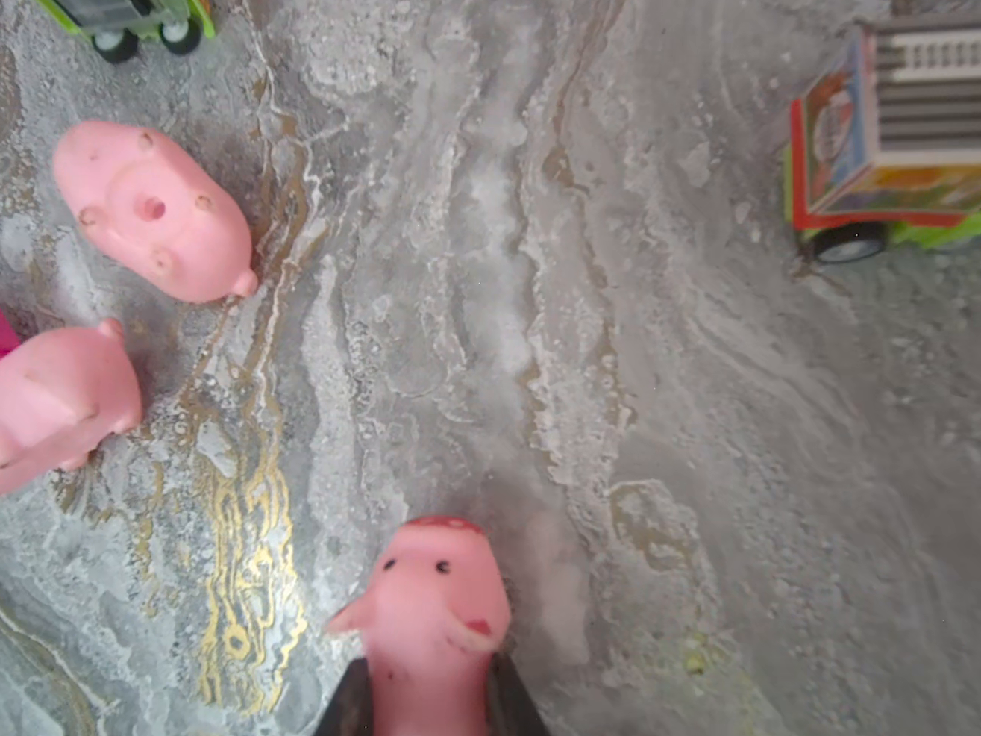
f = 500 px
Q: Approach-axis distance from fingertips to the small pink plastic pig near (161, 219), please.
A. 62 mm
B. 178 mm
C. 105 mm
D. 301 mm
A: A.
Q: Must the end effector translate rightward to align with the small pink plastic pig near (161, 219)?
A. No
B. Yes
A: A.
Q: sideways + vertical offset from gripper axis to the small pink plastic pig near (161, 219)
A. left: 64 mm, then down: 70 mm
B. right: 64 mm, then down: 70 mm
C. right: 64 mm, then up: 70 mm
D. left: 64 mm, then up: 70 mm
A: D.
